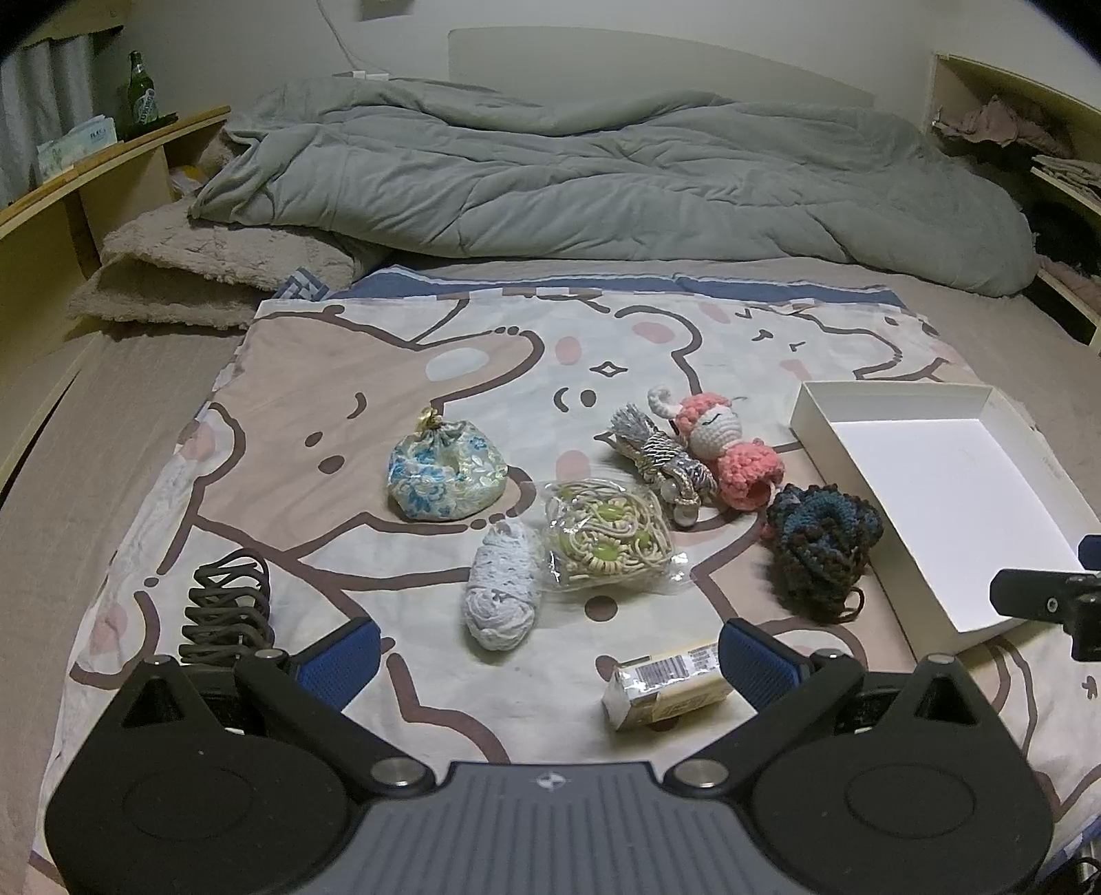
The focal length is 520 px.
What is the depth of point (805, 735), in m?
0.07
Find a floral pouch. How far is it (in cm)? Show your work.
Location: (446, 472)
Edges: (409, 519), (480, 431)
Apparent size = √((480 - 409)² + (519 - 431)²) = 113 px
Real size ≈ 9.0 cm
Distance from the camera = focal length × real size / apparent size = 520 × 9.0 / 113 = 41.4 cm
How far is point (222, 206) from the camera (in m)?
0.51
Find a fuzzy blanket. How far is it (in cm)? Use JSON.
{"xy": [207, 269], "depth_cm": 53.7}
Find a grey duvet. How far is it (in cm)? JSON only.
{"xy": [620, 180], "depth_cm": 73.1}
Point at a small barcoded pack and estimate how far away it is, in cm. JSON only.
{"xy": [665, 686], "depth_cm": 23.9}
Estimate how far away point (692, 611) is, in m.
0.32
